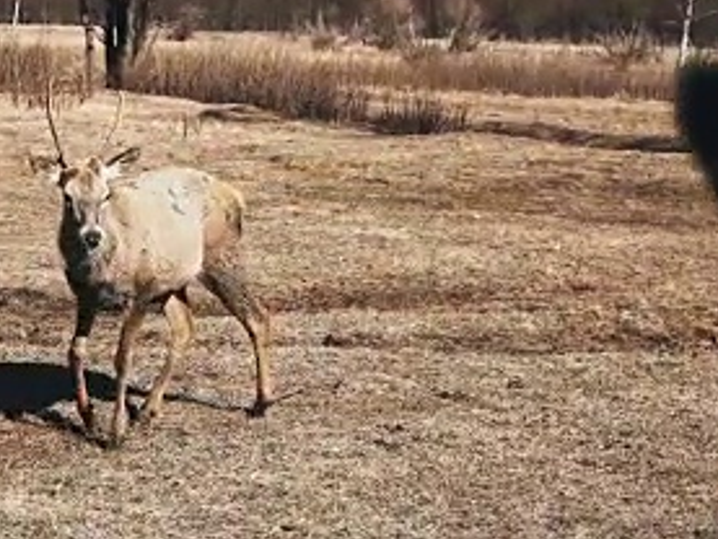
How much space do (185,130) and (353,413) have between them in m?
16.2

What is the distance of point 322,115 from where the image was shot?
96.9 feet

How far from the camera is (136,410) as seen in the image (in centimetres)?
891

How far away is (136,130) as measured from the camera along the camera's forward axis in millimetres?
25048

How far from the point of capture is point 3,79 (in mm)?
30470

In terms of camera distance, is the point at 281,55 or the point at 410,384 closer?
the point at 410,384

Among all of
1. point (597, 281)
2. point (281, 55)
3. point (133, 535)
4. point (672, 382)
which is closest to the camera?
point (133, 535)

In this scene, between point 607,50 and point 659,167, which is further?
point 607,50

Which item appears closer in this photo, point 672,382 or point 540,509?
point 540,509

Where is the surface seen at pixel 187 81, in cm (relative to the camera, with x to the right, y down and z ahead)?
(-387, -427, 3361)

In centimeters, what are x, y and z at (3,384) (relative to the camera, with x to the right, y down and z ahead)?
(-223, 73, 921)

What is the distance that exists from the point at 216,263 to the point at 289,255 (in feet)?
16.3

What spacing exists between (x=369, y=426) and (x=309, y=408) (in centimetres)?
52

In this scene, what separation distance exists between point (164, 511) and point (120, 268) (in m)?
1.78

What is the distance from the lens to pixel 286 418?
8947 millimetres

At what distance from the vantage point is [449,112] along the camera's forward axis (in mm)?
30817

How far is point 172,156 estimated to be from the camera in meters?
21.8

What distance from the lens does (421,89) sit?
126ft

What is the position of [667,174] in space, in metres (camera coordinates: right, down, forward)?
(4.11, -1.27, 20.70)

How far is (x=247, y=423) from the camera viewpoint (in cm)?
882

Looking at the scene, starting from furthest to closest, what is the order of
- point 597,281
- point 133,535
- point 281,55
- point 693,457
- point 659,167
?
1. point 281,55
2. point 659,167
3. point 597,281
4. point 693,457
5. point 133,535

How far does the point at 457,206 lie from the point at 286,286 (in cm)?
547

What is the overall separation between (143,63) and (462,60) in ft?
34.7
